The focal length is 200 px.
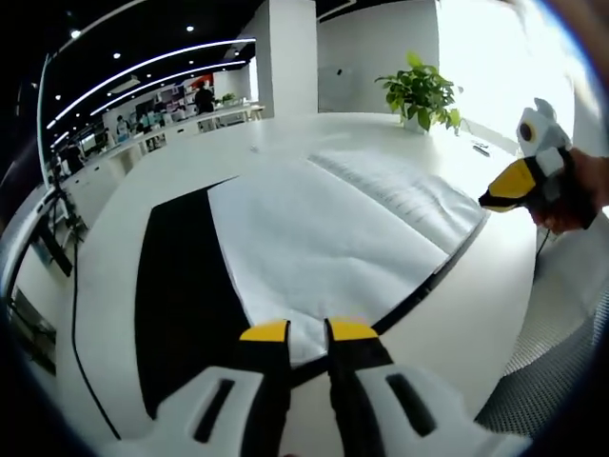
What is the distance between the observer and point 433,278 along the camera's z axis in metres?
0.156

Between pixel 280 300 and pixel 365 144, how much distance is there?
472mm

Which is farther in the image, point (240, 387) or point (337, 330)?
point (337, 330)

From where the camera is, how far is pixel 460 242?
6.92 inches

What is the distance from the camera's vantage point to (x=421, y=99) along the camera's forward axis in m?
0.590

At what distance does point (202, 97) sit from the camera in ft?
10.341

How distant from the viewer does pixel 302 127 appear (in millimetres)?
685

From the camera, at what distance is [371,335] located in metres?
0.083

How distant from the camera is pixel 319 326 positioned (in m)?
0.130

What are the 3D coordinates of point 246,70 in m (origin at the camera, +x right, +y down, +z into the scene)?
(-1.970, -5.164, 4.857)

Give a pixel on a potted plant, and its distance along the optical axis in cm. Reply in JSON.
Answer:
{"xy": [419, 89], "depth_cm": 57.5}

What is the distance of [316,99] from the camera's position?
2.588m

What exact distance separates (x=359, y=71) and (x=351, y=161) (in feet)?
10.177

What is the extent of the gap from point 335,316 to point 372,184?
0.201 m

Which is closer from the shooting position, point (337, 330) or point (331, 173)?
point (337, 330)

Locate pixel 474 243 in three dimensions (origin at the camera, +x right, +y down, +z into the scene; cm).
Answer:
(20.9, 1.9, 18.6)

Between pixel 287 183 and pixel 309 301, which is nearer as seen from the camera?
pixel 309 301

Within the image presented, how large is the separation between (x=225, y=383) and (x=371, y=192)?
254 mm
